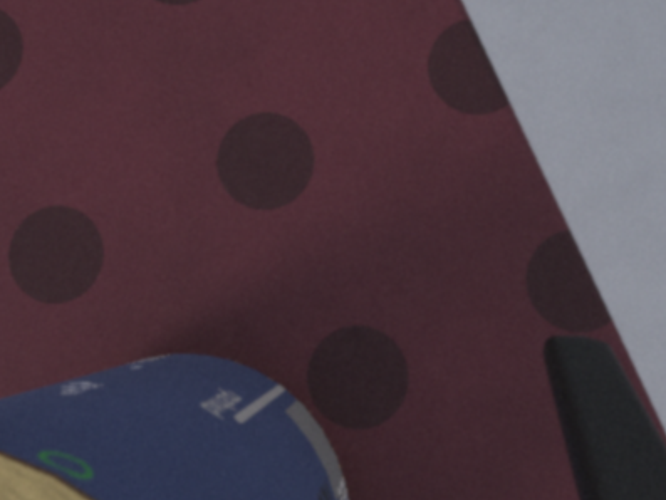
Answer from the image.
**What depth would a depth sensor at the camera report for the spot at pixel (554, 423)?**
18.3 cm

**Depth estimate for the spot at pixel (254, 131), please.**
19.4 cm

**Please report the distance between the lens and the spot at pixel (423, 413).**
18.7 cm

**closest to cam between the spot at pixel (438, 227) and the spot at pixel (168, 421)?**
the spot at pixel (168, 421)

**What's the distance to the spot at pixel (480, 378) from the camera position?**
18.6 cm

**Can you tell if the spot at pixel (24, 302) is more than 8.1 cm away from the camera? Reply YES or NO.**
YES

